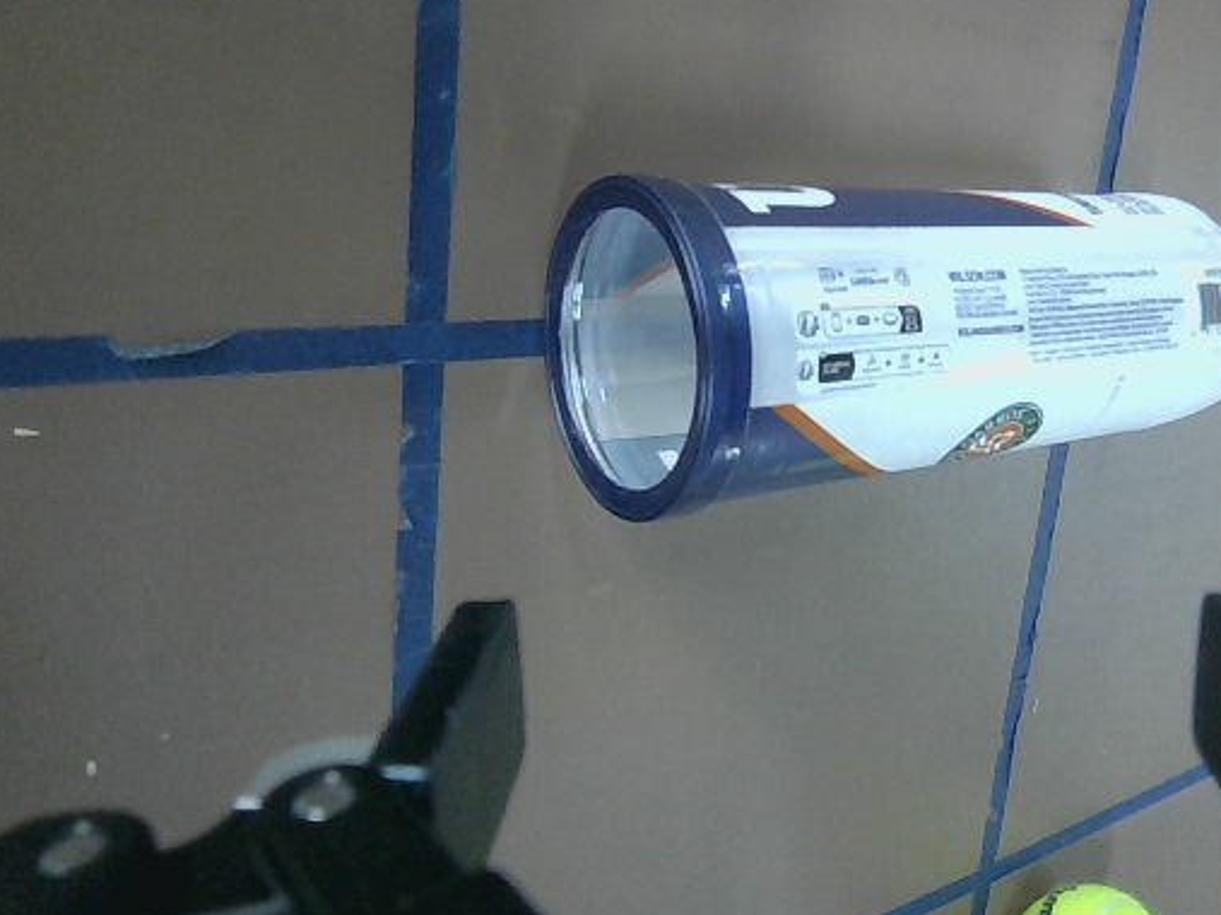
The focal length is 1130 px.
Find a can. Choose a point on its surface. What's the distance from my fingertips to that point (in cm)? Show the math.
Where the fingertips would meet: pixel (857, 618), depth ≈ 15.9 cm
Can: pixel (752, 338), depth ≈ 23.1 cm
Ahead = object depth − fingertip depth = 23.1 − 15.9 = 7.2 cm
Right of the fingertips ≈ -1.6 cm
Down from the fingertips ≈ -4.0 cm
Distance = √(ahead² + right² + down²) = √(7.2² + (-1.6)² + (-4.0)²) = 8.4 cm
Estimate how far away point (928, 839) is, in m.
0.43
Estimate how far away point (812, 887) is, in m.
0.40
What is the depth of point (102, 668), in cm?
24.1
